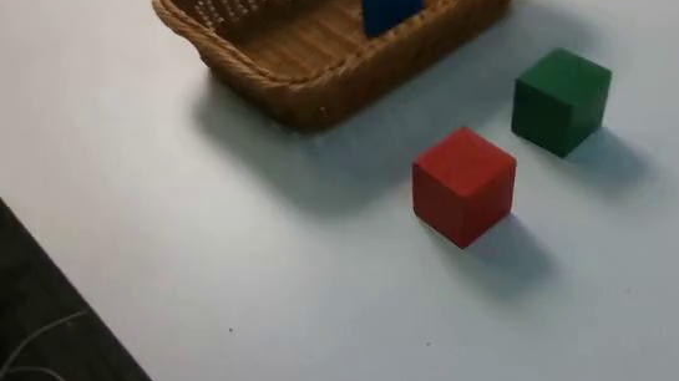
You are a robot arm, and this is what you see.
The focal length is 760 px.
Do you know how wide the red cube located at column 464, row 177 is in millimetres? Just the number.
71
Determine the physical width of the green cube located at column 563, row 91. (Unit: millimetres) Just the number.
72
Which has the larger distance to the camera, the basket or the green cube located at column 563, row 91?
basket
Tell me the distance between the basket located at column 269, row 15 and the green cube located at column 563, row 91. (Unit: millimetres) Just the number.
286
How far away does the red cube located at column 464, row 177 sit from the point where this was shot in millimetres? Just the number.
481
